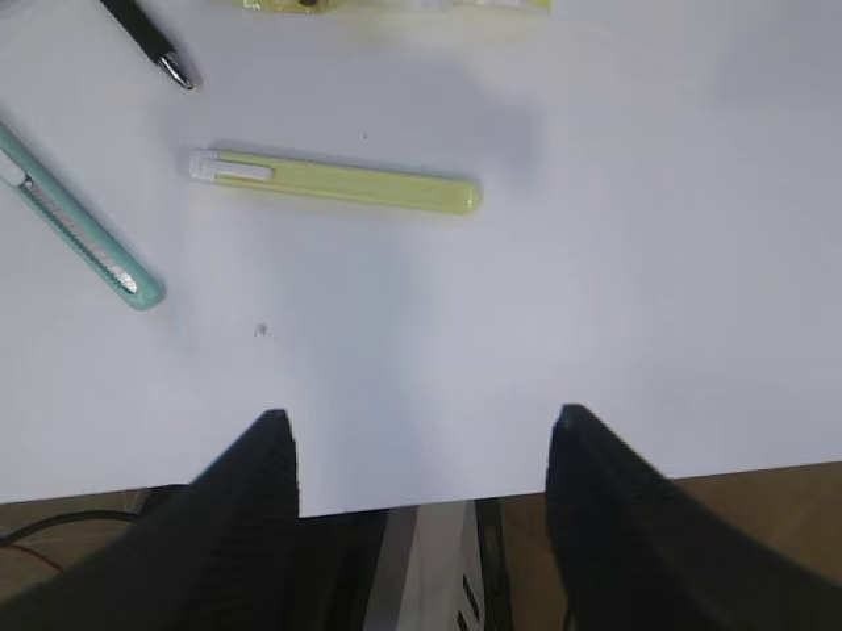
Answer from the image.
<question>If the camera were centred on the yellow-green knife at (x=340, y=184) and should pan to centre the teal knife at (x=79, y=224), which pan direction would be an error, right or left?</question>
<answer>Right.</answer>
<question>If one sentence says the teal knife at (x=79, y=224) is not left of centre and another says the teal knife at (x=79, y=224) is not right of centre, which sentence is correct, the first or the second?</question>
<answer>The second.</answer>
